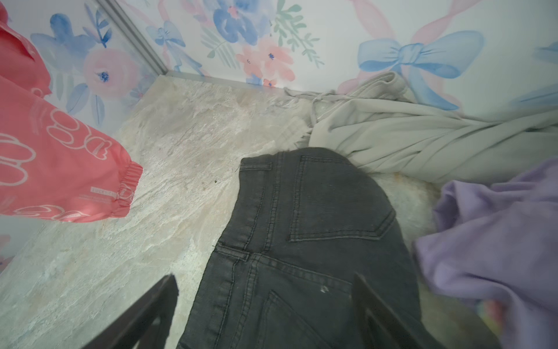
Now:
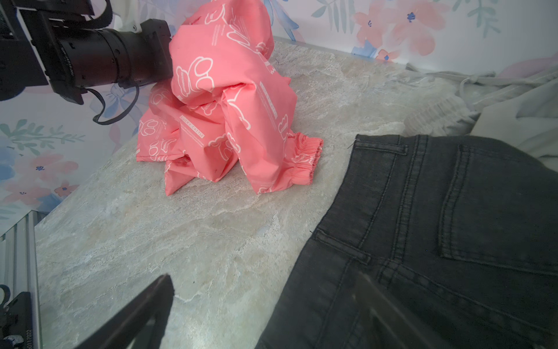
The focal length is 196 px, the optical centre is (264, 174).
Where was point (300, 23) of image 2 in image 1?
[202, 63]
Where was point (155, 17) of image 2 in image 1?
[62, 80]
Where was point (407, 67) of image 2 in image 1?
[285, 90]
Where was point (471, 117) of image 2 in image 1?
[308, 133]
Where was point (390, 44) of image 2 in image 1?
[267, 75]
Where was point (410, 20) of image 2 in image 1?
[271, 58]
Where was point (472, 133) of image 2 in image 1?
[309, 144]
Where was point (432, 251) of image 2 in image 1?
[285, 239]
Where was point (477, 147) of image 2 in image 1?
[310, 155]
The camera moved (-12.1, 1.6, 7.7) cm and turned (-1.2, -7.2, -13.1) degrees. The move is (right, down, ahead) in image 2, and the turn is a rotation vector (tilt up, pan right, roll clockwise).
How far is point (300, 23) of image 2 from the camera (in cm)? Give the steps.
Same point in image 1: (202, 63)
Lens distortion: small, but non-square pixels can throw off triangulation
Depth: about 46.7 cm
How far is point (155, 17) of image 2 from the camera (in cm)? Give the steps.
Same point in image 1: (62, 80)
Lens distortion: small, but non-square pixels can throw off triangulation
Depth: about 46.4 cm
